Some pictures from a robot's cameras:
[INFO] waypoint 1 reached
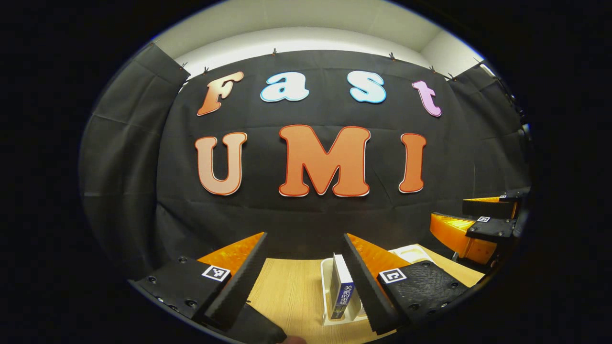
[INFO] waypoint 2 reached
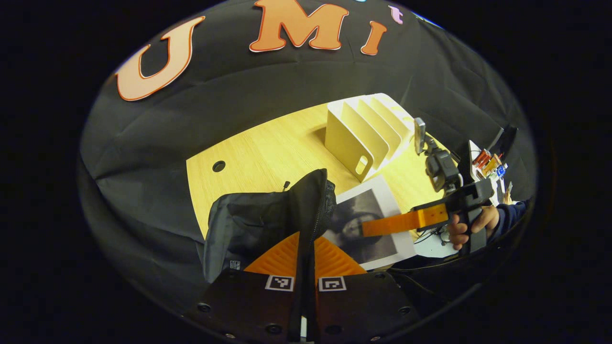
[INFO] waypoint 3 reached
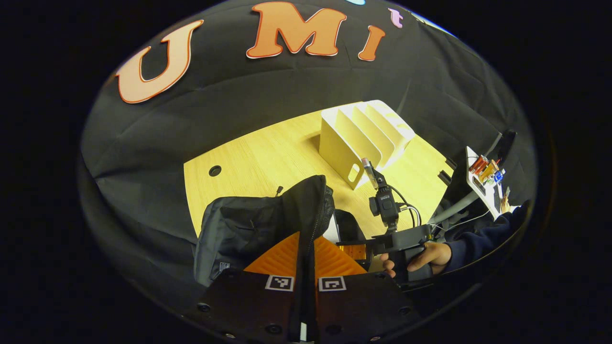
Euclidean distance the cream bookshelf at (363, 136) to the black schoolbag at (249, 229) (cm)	45.6
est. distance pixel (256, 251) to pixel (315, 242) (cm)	28.3
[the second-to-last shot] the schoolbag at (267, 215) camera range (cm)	36.8
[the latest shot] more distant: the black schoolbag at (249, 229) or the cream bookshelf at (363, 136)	cream bookshelf
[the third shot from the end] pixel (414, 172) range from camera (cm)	51.9
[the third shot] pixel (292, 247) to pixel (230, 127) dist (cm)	61.7
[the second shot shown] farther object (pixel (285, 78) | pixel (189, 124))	pixel (285, 78)
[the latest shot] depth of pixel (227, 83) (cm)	37.6
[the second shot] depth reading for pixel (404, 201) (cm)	44.1
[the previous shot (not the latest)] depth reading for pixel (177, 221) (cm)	56.9
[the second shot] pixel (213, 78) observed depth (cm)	32.1
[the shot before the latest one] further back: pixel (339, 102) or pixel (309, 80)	pixel (309, 80)
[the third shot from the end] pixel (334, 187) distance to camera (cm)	59.6
